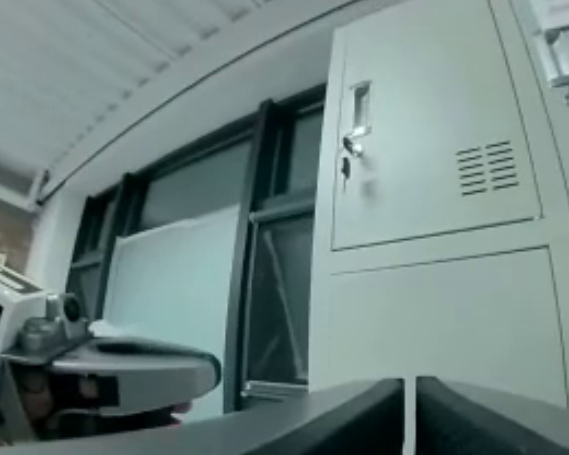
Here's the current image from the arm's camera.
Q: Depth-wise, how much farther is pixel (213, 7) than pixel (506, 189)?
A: Estimated 1395 millimeters.
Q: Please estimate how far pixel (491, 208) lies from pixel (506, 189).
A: 28 millimeters or so.
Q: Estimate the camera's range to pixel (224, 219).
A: Around 1925 millimeters.
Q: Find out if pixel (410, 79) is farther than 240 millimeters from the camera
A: yes
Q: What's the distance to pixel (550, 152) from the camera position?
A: About 271 millimeters from the camera.
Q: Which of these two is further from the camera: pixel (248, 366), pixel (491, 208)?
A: Pixel (248, 366), by depth.
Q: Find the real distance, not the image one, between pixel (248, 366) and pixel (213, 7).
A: It's about 1803 millimeters.
